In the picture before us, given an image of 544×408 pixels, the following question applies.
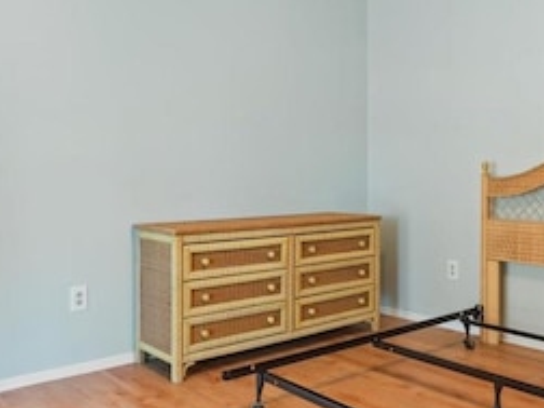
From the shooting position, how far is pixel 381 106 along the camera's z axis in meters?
4.23

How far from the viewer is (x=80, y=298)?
3.26 m

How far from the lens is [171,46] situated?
346 cm

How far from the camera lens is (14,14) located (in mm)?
3006

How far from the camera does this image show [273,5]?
3846 millimetres

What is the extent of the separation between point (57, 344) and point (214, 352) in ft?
2.47

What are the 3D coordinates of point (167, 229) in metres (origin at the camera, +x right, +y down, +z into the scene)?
(-0.48, 0.12, 3.08)

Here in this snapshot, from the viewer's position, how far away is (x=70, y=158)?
319 cm

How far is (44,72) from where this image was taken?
310 centimetres

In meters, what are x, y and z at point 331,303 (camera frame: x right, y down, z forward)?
(0.36, 0.57, 3.57)

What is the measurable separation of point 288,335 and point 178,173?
1086mm

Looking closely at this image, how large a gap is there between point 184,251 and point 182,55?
117cm

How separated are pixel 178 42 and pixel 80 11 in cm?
52

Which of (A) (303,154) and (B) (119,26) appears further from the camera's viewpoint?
(A) (303,154)

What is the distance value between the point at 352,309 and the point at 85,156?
1.71m

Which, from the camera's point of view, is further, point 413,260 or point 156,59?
point 413,260

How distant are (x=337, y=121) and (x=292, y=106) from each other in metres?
0.40

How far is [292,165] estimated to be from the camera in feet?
13.1

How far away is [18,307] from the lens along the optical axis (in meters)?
3.08

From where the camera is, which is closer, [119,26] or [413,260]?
[119,26]

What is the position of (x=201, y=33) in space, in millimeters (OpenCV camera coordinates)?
(-379, -979, 3572)
